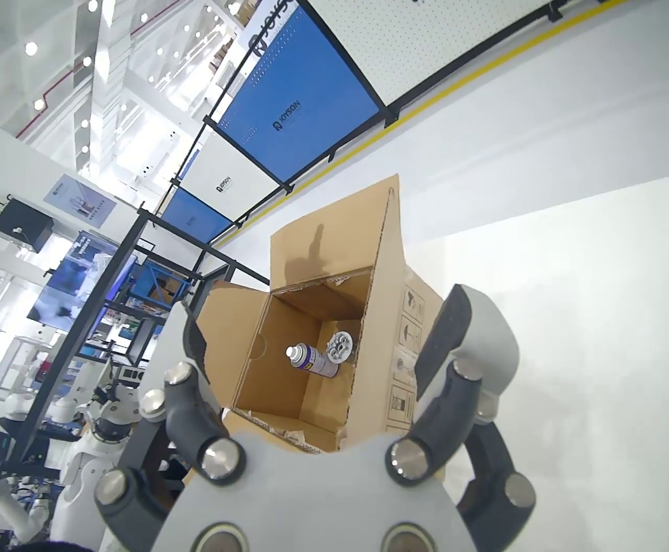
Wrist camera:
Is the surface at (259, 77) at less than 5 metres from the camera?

yep

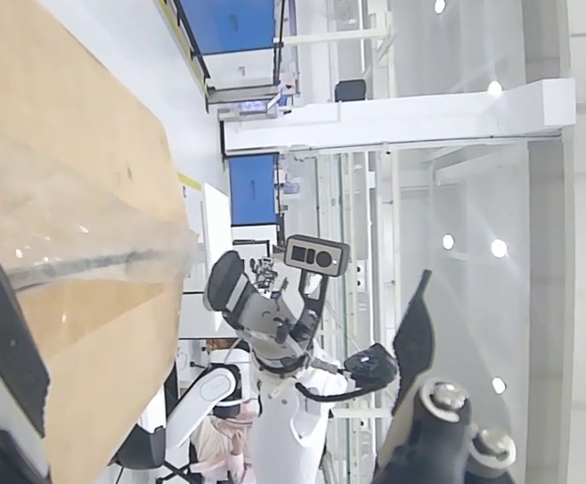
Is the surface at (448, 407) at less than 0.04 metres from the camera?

nope

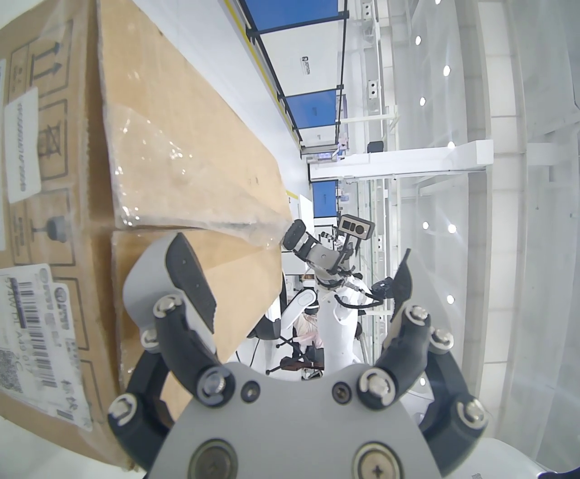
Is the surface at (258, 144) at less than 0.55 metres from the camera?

yep

